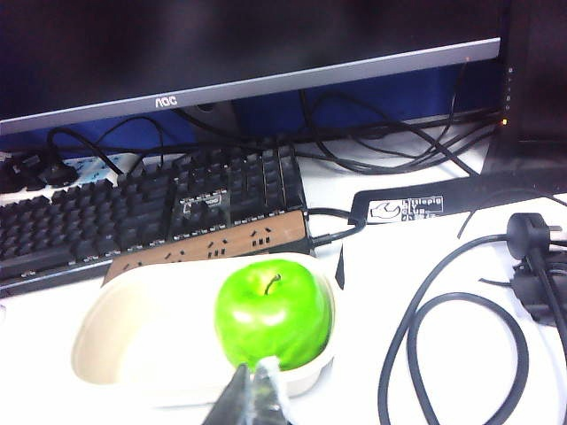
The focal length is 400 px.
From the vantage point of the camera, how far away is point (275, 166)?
44.0 centimetres

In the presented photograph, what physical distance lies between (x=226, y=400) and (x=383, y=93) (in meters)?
0.517

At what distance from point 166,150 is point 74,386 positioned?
1.289 ft

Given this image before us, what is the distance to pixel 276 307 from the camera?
25.1cm

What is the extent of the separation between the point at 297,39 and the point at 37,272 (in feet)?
1.152

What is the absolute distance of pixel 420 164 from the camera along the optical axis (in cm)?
47.0

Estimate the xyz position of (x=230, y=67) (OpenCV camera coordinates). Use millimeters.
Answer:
(-55, -136, 383)

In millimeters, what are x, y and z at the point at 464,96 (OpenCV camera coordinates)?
(229, -149, 526)

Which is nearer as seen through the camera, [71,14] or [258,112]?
[71,14]

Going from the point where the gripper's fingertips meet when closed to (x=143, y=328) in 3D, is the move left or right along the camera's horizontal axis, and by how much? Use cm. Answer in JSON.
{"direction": "left", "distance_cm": 11.1}

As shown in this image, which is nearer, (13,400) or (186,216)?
(13,400)

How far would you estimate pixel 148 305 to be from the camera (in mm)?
335

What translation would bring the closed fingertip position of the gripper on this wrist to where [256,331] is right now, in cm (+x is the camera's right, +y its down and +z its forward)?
(-1.1, 3.7, 15.3)

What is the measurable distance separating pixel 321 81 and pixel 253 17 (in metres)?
0.081

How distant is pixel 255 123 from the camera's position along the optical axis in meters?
0.576

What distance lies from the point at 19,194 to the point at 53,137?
0.309ft

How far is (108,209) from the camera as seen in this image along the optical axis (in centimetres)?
45.0

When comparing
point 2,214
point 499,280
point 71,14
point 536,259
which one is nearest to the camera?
point 536,259

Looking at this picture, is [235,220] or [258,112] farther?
[258,112]

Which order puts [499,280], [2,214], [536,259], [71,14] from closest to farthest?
1. [536,259]
2. [499,280]
3. [71,14]
4. [2,214]

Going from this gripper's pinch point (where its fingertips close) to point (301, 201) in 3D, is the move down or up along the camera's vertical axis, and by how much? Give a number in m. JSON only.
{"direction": "up", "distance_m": 0.047}

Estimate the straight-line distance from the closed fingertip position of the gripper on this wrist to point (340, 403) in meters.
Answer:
0.201

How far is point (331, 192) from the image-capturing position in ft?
1.529

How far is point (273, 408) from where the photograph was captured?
0.083 meters

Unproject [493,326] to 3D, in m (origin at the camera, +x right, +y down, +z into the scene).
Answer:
(0.146, 0.082, 0.290)

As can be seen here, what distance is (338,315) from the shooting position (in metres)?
0.261

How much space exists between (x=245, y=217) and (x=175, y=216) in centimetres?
8.1
